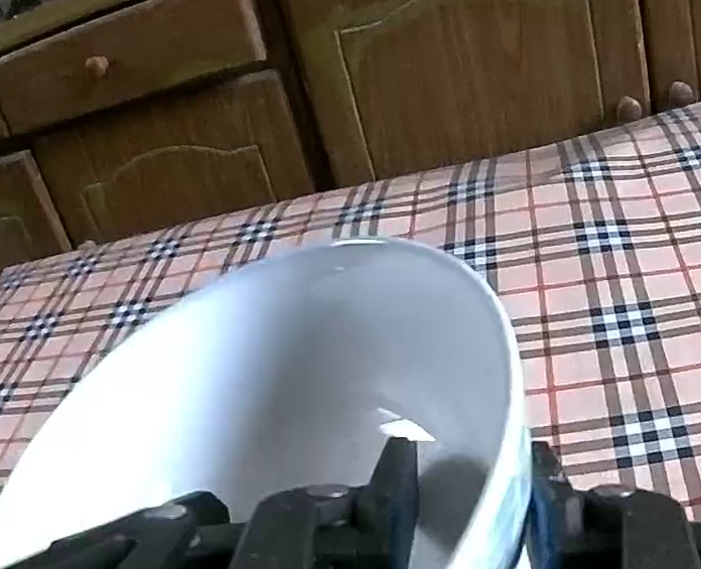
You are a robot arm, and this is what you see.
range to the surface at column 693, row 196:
54 cm
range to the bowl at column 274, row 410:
18 cm
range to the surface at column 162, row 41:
79 cm
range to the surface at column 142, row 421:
18 cm
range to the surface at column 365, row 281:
16 cm
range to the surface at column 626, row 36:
70 cm
